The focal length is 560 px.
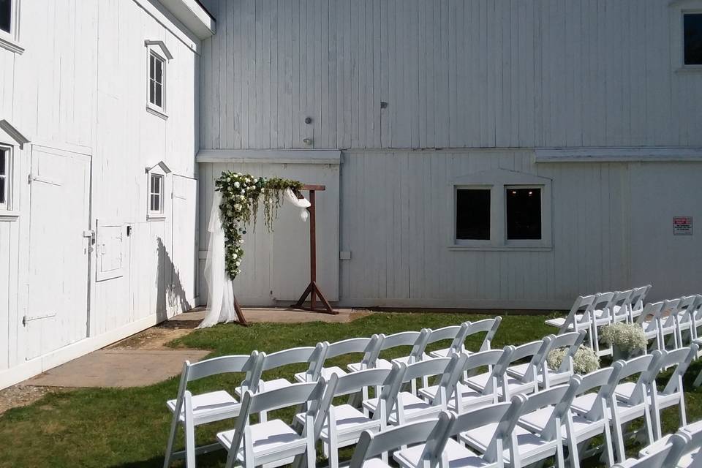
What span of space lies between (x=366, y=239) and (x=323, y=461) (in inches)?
301

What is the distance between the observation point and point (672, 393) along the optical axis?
4.18 m

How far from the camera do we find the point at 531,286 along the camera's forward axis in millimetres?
11180

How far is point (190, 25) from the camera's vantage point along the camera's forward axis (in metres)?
10.7

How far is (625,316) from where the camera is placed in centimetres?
698

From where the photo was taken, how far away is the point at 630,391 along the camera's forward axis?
4039 millimetres

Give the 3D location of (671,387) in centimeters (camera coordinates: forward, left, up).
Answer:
(405, -231, -110)

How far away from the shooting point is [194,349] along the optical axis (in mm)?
7523

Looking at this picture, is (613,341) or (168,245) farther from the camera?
(168,245)

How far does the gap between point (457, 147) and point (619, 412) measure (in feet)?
26.5

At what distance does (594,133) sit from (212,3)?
26.6ft

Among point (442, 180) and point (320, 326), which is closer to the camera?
point (320, 326)

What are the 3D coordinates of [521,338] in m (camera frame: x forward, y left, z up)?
(7.93, -2.40, -1.47)

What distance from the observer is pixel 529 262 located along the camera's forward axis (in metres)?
11.2

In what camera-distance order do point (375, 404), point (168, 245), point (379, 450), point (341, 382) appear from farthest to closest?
point (168, 245), point (375, 404), point (341, 382), point (379, 450)

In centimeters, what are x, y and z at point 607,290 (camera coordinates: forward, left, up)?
(1106, -503, -111)

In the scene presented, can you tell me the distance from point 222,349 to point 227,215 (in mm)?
2578

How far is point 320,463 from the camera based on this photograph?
3.79 metres

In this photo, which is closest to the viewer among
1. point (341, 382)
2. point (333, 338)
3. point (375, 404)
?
point (341, 382)

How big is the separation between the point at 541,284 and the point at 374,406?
8.22 metres

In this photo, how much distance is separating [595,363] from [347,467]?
2.41 metres

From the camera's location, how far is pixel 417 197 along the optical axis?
11.3m

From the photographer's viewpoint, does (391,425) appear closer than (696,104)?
Yes
